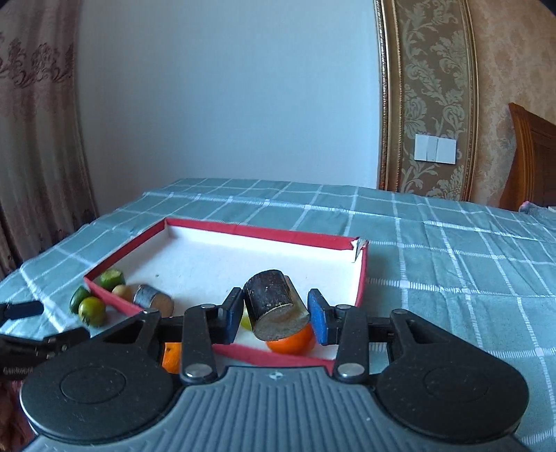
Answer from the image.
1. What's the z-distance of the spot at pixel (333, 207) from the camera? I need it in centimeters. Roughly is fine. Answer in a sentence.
Along the camera's viewing axis, the spot at pixel (333, 207) is 52 cm out.
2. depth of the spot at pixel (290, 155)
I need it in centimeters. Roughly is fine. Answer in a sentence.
The spot at pixel (290, 155) appears at a camera distance of 87 cm.
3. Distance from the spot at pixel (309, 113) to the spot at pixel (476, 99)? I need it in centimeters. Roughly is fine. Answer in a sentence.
Taking depth into account, the spot at pixel (476, 99) and the spot at pixel (309, 113) are 64 cm apart.
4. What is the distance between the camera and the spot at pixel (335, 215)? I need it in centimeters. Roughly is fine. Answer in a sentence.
The distance between the lens and the spot at pixel (335, 215) is 48 cm.
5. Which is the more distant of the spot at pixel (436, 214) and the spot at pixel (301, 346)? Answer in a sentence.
Of the spot at pixel (436, 214) and the spot at pixel (301, 346), the more distant from the viewpoint is the spot at pixel (436, 214).
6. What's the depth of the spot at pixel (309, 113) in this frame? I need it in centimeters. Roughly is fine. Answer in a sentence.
The photo places the spot at pixel (309, 113) at a depth of 80 cm.
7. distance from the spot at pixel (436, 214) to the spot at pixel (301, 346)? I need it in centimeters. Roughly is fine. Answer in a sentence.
From the spot at pixel (436, 214) to the spot at pixel (301, 346) it is 44 cm.
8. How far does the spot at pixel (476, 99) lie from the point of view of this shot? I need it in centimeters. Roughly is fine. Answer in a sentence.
Seen from the camera, the spot at pixel (476, 99) lies at a depth of 63 cm.
